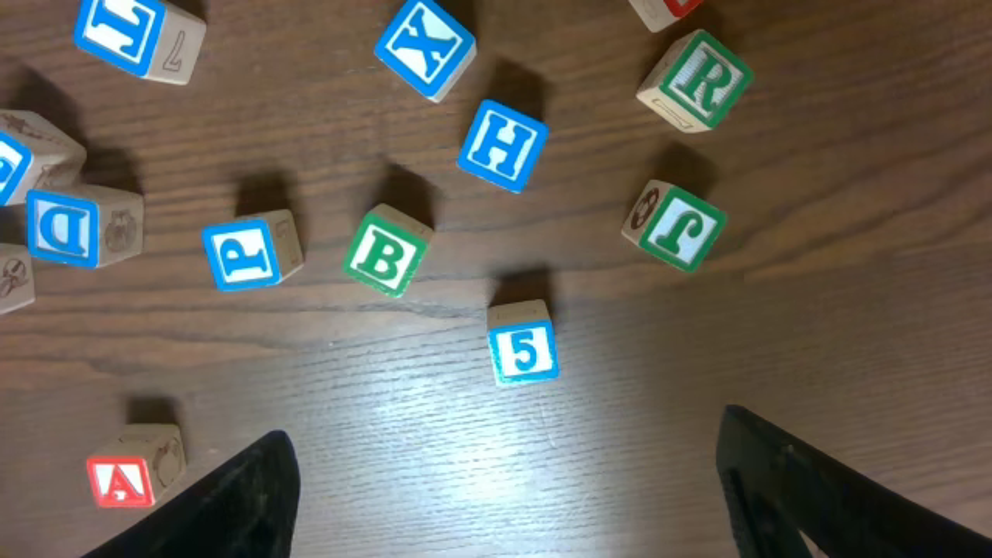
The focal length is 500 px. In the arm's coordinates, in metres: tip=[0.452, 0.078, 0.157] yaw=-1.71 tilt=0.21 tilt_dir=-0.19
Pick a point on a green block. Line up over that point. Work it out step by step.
Green block: at (388, 253)
Where the gripper would land: (489, 274)
Error right in the image ≈ -0.045 m
Error up in the image ≈ 0.016 m
Image right, in the arm's axes = (cos(yaw), sin(yaw)) = (cos(-1.71), sin(-1.71)) = (-0.139, -0.990)
Image up, in the arm's axes = (-sin(yaw), cos(yaw)) = (0.990, -0.139)
Move = error right × image right + error up × image up = -0.045 × (-0.139, -0.990) + 0.016 × (0.990, -0.139) = (0.022, 0.042) m
Target = tip + move = (0.452, 0.078) + (0.022, 0.042) = (0.474, 0.120) m
Distance to move = √(0.022² + 0.042²) = 0.047 m
Lined up before the move (within 0.02 m)? 0.047 ≥ 0.02, so no
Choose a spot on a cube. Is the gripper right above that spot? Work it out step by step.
Cube: at (253, 248)
Where the gripper would land: (489, 274)
Error right in the image ≈ -0.103 m
Error up in the image ≈ 0.018 m
Image right, in the arm's axes = (cos(yaw), sin(yaw)) = (cos(-1.71), sin(-1.71)) = (-0.139, -0.990)
Image up, in the arm's axes = (-sin(yaw), cos(yaw)) = (0.990, -0.139)
Move = error right × image right + error up × image up = -0.103 × (-0.139, -0.990) + 0.018 × (0.990, -0.139) = (0.032, 0.099) m
Target = tip + move = (0.452, 0.078) + (0.032, 0.099) = (0.484, 0.177) m
Distance to move = √(0.032² + 0.099²) = 0.104 m
Lined up (within 0.02 m)? 0.104 ≥ 0.02, so no
